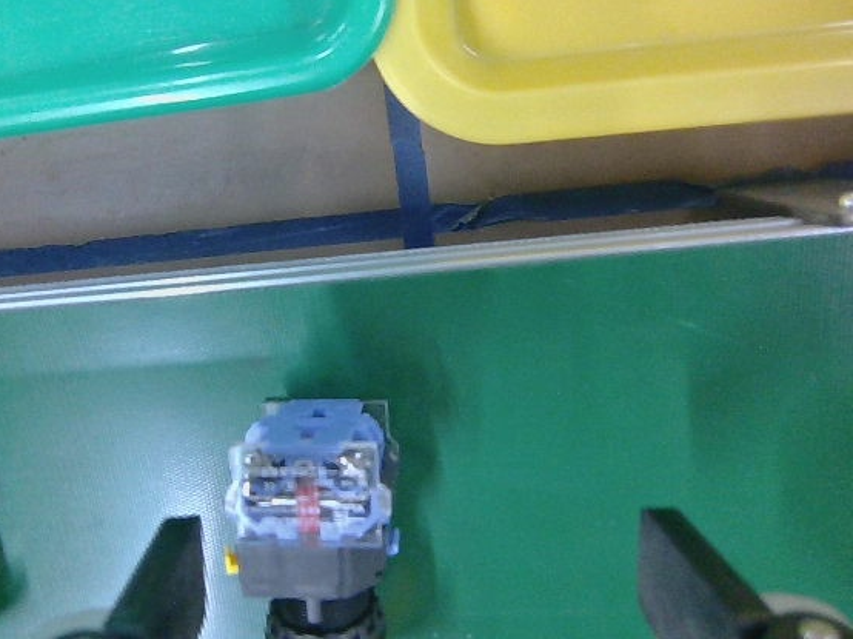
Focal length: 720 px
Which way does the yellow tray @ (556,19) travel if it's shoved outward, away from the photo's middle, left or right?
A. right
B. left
A. right

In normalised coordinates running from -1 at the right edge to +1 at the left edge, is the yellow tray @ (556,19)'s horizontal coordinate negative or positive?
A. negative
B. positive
A. negative

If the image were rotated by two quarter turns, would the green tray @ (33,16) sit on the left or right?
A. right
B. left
A. right

